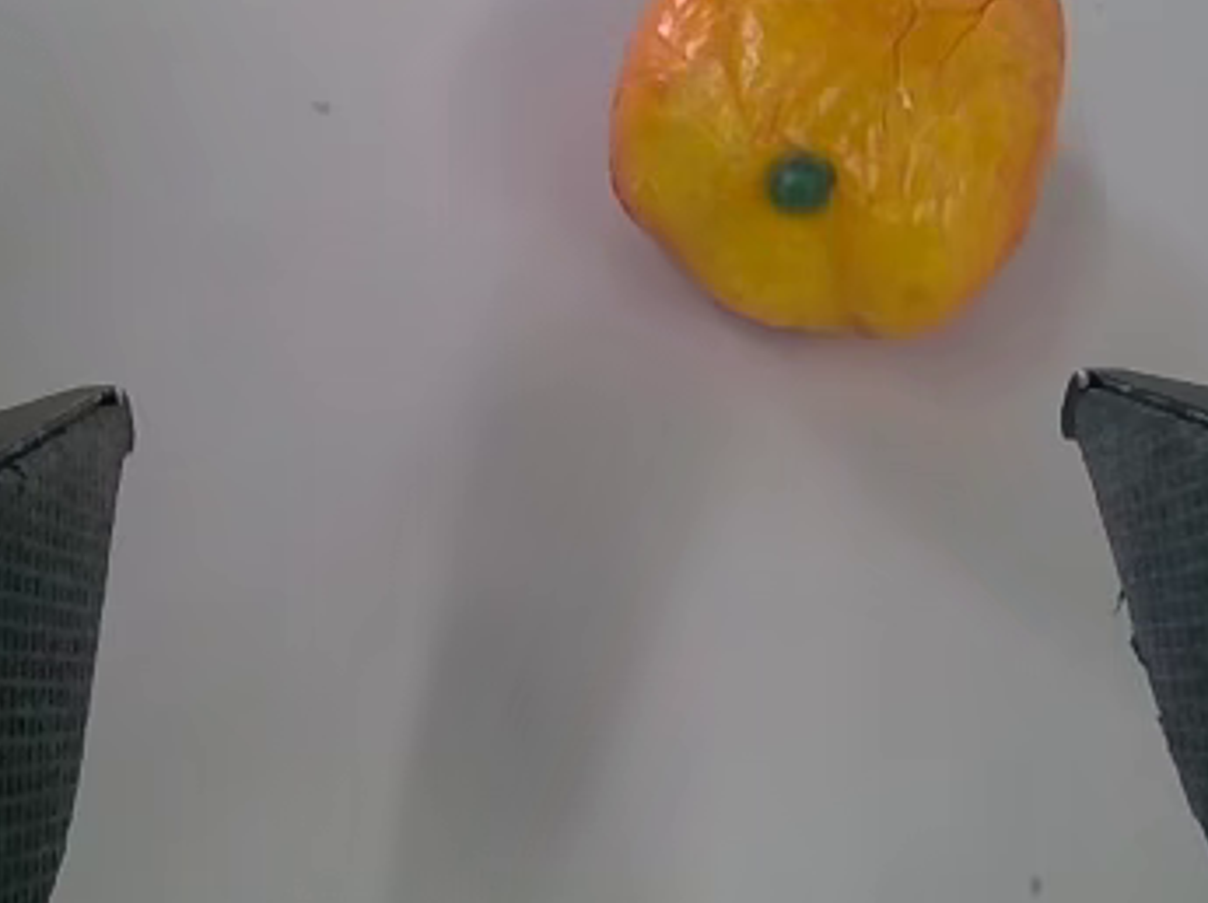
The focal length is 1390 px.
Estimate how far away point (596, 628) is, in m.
0.152
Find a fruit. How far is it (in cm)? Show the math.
Location: (835, 96)
Edges: (626, 54), (1033, 186)
Apparent size = √((1033 - 626)² + (186 - 54)²) = 428 px
True size ≈ 5.2 cm
Depth = focal length · true size / apparent size = 1390 · 5.2 / 428 = 16.9 cm
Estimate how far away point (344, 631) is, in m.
0.148
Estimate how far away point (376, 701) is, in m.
0.144
